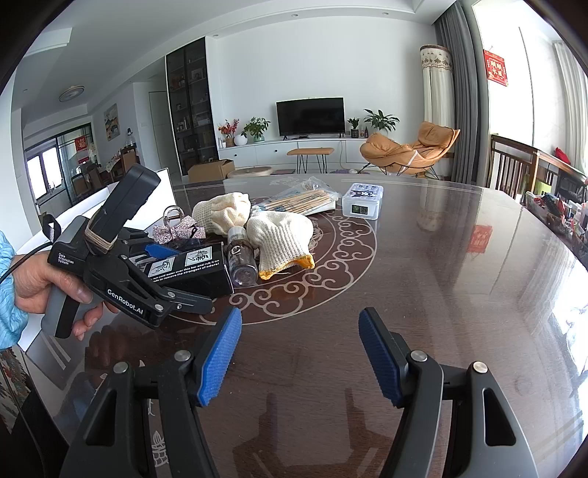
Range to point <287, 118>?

2.64 meters

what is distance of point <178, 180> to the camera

3.28 meters

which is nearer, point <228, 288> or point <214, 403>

Point <214, 403>

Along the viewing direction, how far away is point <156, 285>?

0.17 meters

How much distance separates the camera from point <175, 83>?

2.45 meters

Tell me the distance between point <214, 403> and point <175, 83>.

4.13 meters

